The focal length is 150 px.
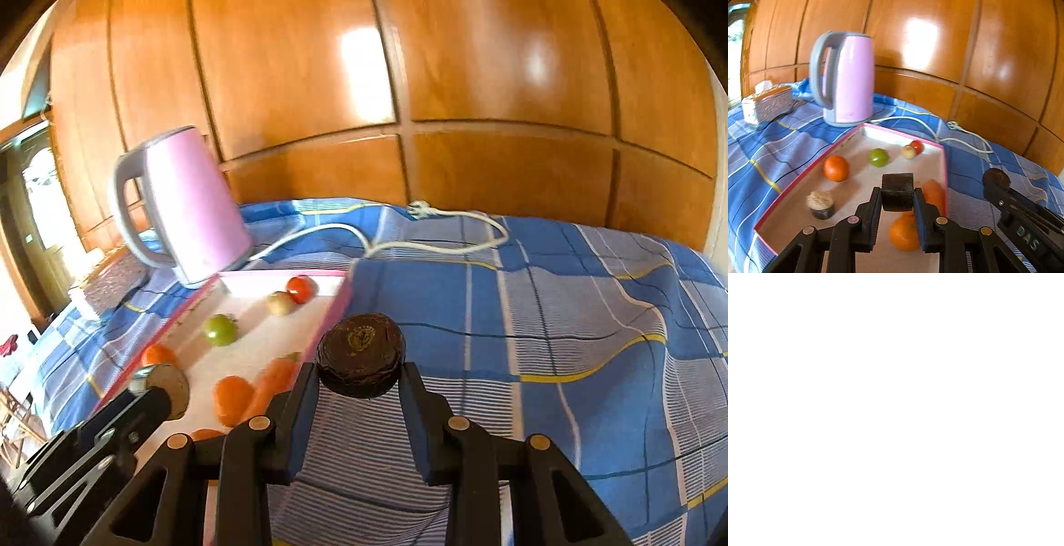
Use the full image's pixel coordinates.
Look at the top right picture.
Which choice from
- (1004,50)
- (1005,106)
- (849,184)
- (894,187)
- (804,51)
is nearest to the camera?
(894,187)

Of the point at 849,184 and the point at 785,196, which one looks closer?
the point at 785,196

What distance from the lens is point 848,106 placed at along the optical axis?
13.38 inches

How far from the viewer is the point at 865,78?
0.34 m

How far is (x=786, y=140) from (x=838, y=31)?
0.27 meters

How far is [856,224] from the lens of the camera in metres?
0.07

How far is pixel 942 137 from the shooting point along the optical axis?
41.5 cm

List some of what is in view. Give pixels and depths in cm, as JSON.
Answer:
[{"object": "orange", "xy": [836, 168], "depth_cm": 18.3}, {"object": "pink-rimmed tray", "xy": [943, 153], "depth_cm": 27.8}, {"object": "pink kettle", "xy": [846, 78], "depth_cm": 30.8}, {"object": "pale small fruit", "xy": [908, 151], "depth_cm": 27.9}, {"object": "green tomato", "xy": [879, 157], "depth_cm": 23.5}, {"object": "carrot", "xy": [934, 193], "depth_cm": 17.8}]

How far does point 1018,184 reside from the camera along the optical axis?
284mm

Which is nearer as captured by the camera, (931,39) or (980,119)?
(931,39)

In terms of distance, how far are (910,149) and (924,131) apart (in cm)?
16.4

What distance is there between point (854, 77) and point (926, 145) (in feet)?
0.73

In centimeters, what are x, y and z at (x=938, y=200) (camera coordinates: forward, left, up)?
(16.8, -5.3, -7.9)

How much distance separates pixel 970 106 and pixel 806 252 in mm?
549

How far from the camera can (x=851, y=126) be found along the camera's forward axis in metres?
0.36

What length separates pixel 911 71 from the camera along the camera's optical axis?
48.1 cm

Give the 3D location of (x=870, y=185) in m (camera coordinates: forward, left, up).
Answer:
(0.208, 0.038, -0.072)

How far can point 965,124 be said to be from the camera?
50.1 cm
